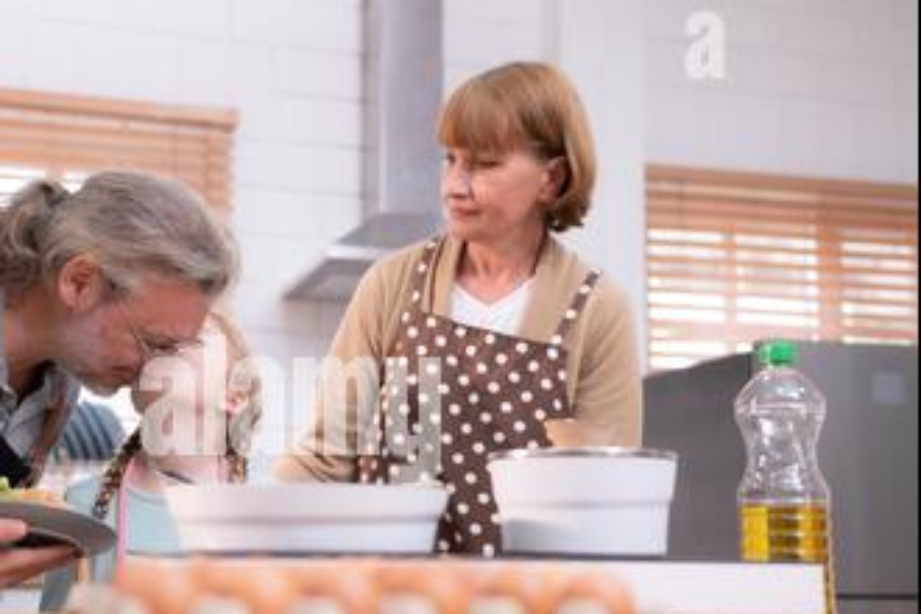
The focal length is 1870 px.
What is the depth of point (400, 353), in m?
2.186
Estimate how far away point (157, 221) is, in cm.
213.0
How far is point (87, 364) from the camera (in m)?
2.170
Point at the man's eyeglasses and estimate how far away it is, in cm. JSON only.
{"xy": [143, 339], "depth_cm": 217.4}
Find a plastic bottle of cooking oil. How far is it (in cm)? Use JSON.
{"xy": [782, 467], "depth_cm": 208.0}
